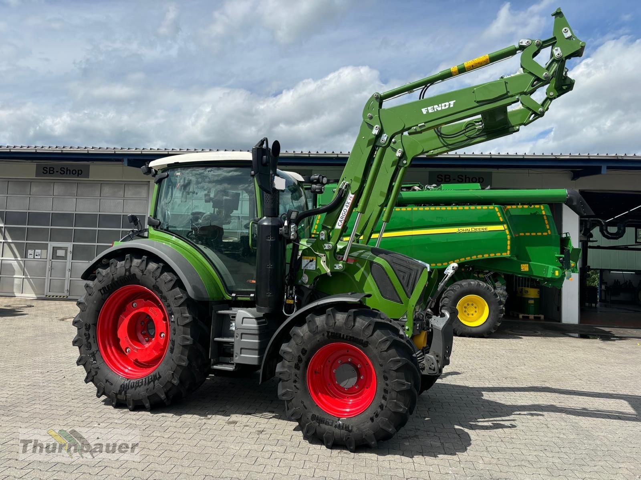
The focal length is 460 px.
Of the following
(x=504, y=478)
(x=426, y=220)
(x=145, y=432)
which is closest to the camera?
(x=504, y=478)

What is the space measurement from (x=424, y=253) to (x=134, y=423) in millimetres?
7394

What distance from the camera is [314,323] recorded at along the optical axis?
12.3ft

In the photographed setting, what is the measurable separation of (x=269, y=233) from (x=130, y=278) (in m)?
1.51

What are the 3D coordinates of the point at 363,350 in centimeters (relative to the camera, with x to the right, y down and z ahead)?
(35, 88, 365)

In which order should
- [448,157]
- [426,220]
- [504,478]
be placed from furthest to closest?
[448,157]
[426,220]
[504,478]

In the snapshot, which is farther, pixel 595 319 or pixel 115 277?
pixel 595 319

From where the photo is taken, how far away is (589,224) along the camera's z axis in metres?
12.9

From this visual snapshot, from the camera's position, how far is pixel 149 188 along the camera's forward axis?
14438 mm

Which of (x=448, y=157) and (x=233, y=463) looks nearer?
(x=233, y=463)

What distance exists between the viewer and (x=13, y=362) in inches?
246

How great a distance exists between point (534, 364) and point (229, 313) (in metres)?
5.29

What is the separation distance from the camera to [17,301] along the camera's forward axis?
45.9 ft

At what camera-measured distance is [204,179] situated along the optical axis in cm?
473

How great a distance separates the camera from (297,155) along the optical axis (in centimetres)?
1288

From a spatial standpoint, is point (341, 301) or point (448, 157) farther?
point (448, 157)

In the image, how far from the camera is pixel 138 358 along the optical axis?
14.9ft

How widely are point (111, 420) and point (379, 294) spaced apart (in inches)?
104

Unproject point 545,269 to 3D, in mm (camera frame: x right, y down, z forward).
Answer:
(4894, 632, 9953)

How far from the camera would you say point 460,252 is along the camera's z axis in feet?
32.8

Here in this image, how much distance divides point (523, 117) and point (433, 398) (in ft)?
10.1

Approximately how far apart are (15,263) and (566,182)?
17.4m

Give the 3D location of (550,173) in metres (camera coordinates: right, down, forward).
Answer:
(6.71, -1.93, 13.33)
